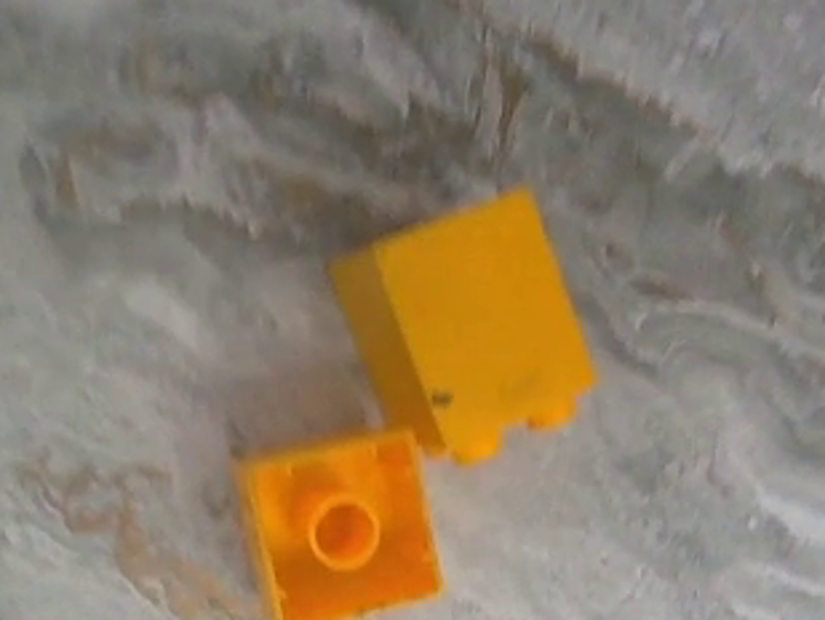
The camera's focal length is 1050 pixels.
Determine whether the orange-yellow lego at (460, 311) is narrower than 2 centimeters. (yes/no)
No
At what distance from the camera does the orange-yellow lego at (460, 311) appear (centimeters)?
Roughly 18.3 centimeters
